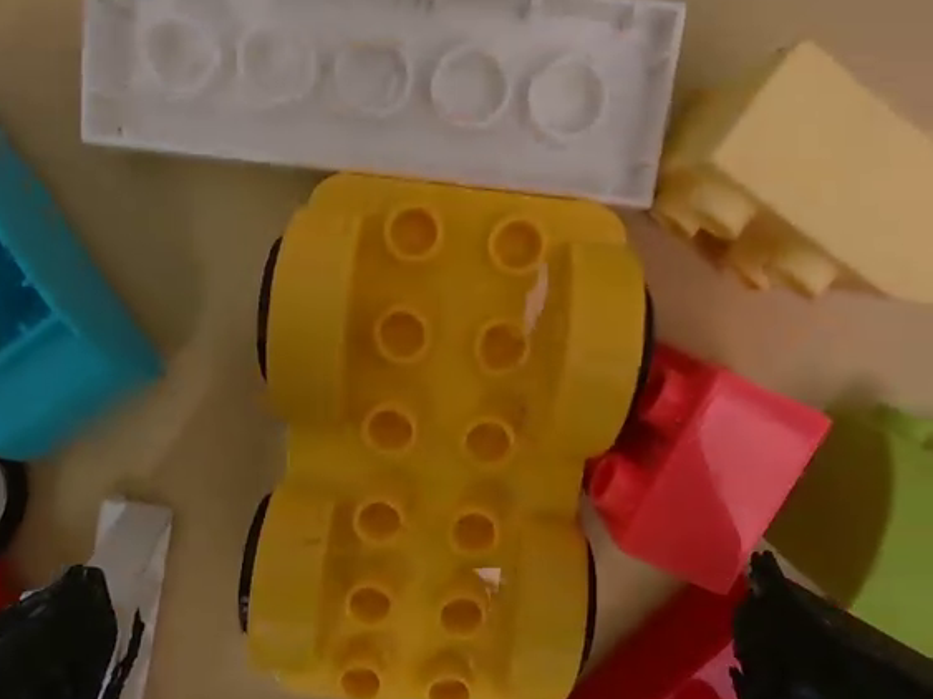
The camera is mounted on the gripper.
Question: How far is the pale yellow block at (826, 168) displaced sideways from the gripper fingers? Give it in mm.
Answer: 58 millimeters to the right

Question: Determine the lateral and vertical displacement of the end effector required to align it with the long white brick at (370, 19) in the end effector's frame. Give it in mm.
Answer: 8 millimeters to the left, 78 millimeters up

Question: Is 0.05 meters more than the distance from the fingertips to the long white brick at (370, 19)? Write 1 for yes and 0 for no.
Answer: 0

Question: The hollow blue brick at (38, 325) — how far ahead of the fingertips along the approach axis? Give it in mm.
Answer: 30 millimeters

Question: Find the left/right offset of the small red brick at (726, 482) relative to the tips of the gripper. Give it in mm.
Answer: 50 millimeters to the right

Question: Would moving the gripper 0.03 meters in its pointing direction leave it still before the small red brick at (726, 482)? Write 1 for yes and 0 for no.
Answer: 0

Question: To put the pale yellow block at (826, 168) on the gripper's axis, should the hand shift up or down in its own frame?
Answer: up

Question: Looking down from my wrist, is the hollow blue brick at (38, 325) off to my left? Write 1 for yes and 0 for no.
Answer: 1

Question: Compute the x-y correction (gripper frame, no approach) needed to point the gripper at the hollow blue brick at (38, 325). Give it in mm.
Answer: 64 millimeters to the left, 32 millimeters up

